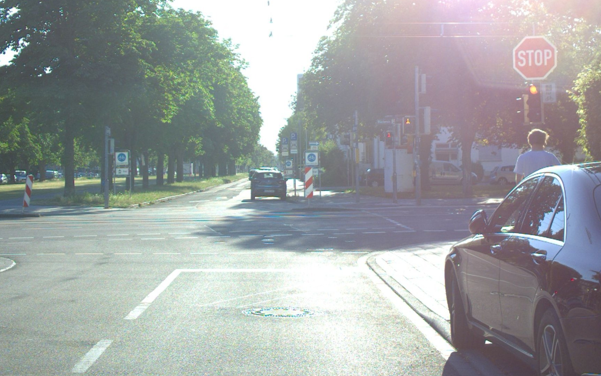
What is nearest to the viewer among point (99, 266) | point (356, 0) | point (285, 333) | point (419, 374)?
point (419, 374)

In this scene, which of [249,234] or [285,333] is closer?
[285,333]

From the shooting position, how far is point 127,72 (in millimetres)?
51994

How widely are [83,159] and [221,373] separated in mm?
46514

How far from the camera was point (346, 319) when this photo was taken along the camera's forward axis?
12.0 meters

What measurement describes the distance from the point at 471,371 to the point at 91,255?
1268 cm

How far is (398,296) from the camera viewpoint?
47.6 feet

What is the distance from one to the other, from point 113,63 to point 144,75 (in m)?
1.88

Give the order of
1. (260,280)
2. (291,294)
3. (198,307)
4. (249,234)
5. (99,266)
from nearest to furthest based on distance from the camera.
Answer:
(198,307) → (291,294) → (260,280) → (99,266) → (249,234)

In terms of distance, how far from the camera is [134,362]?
9075 millimetres

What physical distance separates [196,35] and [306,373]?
178 ft

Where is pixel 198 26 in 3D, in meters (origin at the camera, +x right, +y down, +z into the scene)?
(-5.56, -8.78, 65.60)

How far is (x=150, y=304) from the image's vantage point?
514 inches

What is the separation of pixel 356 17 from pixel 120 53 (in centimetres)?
1273

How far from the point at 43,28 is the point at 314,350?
144ft

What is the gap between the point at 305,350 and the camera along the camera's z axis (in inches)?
383

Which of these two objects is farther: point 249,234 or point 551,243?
point 249,234

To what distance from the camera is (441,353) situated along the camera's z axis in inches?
386

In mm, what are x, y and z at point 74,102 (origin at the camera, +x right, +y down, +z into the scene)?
(-10442, -3950, 55390)

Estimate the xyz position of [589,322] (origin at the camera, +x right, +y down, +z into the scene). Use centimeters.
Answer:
(149, 69, 621)

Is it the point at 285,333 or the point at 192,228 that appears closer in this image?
the point at 285,333

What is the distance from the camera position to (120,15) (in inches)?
2052

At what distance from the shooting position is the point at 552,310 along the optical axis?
7068 mm
